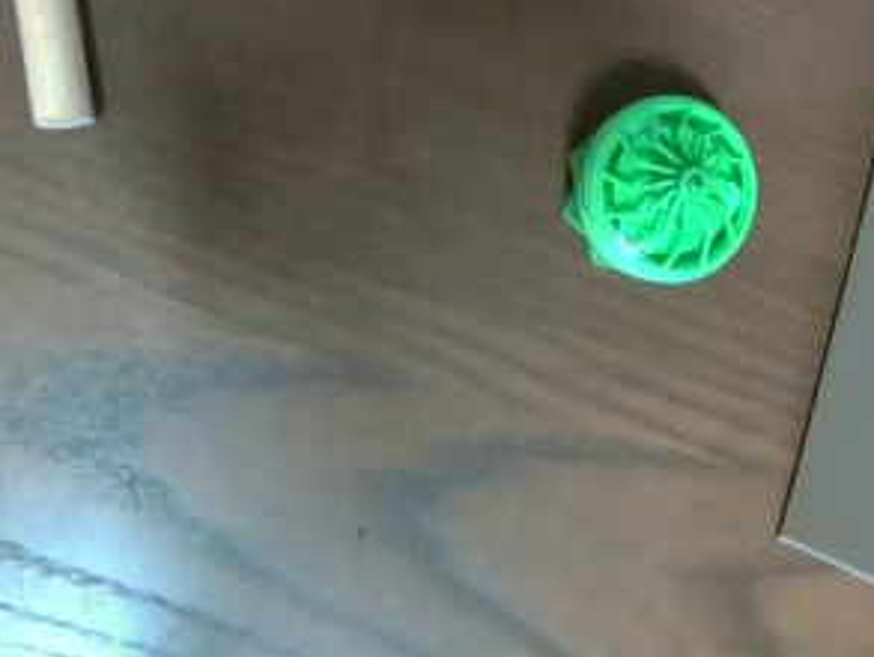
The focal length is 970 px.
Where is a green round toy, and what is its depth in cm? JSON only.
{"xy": [663, 192], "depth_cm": 26.3}
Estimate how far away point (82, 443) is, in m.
0.262
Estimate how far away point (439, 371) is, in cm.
28.2
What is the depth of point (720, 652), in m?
0.305
